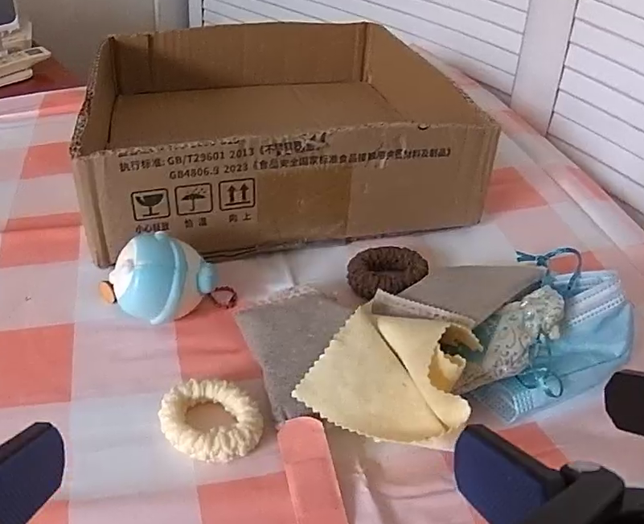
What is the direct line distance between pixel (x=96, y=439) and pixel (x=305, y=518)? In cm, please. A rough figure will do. around 10 centimetres
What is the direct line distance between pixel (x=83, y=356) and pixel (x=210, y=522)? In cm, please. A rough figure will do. around 12 centimetres
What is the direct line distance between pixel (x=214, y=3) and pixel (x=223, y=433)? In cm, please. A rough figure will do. around 98 centimetres
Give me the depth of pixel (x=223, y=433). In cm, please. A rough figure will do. around 25 centimetres
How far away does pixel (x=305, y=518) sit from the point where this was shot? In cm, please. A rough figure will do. around 23 centimetres
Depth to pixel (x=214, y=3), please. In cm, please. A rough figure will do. around 104 centimetres
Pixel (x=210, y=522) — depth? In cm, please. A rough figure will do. around 23 centimetres
